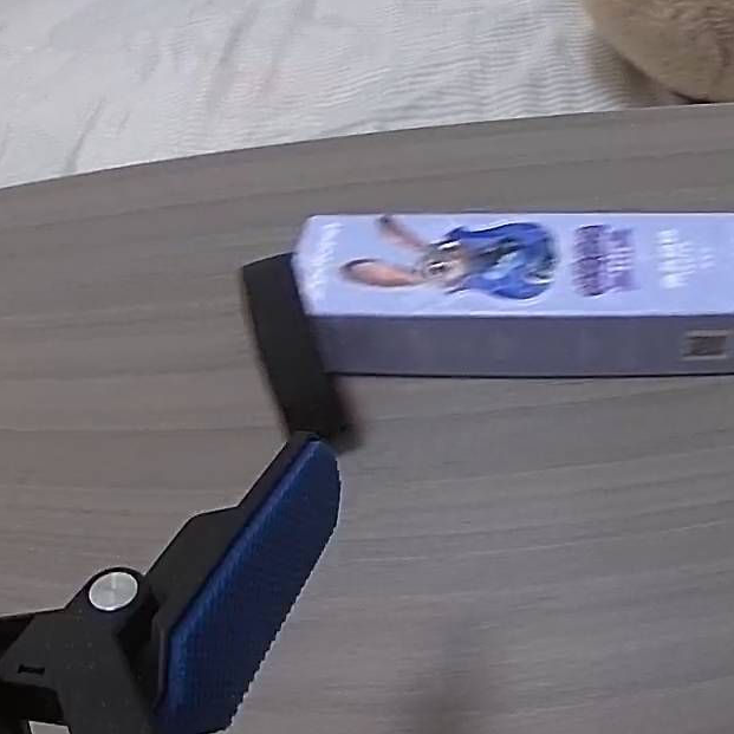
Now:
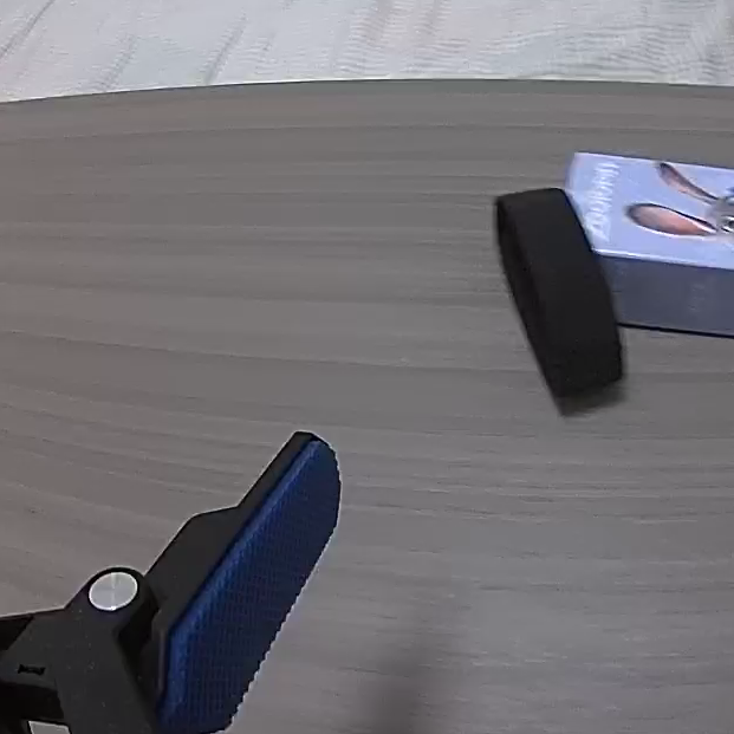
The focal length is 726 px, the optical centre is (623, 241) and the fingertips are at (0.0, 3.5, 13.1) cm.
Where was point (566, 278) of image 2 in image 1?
[285, 341]
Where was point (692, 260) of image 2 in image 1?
[396, 311]
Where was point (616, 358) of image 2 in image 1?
[345, 409]
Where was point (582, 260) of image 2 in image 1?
[297, 323]
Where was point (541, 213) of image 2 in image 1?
[269, 280]
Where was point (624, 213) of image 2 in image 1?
[340, 271]
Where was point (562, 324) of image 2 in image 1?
[288, 384]
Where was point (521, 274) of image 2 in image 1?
[260, 339]
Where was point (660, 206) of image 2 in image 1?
[373, 260]
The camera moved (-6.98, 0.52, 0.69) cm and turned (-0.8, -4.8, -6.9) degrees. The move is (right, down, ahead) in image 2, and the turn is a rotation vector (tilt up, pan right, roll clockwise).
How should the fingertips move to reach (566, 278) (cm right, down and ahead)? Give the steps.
In image 1: (285, 341)
Lens distortion: too large to triangulate
Depth by eye ≈ 19.2 cm
Right of the camera = (x - centre x) × depth / focal length = (566 - 623) × 19.2 / 726 = -1.5 cm
Down from the camera = (y - centre y) × depth / focal length = (278 - 241) × 19.2 / 726 = 1.0 cm
Offset = (right, down, depth) - fingertips = (-1.5, 1.0, 19.2) - (0.0, 3.5, 13.1) = (-1.5, -2.5, 6.1) cm
Between the fingers? no
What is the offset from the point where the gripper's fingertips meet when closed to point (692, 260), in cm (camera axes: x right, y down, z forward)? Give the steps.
In image 1: (396, 311)
Lens distortion: small
Corrected for the turn = (396, 311) rotated by (0.8, 4.8, 6.9) degrees = (455, 276)
Shift in x = 455 - 692 = -237 px
Pixels from centre = 455 - 623 = -168 px
Depth = (focal length × move right - pixels from centre × move ahead) / shift = (726 × (-6.98) - (-168) × 0.69) / (-237) = (-5067.48 - (-115.92)) / (-237) = -4951.56 / (-237) = 20.9 cm
Right of the camera = (x - centre x) × depth / focal length = (692 - 623) × 20.9 / 726 = 2.0 cm
Down from the camera = (y - centre y) × depth / focal length = (260 - 241) × 20.9 / 726 = 0.5 cm
Offset = (right, down, depth) - fingertips = (2.0, 0.5, 20.9) - (0.0, 3.5, 13.1) = (2.0, -3.0, 7.8) cm
Between the fingers? no
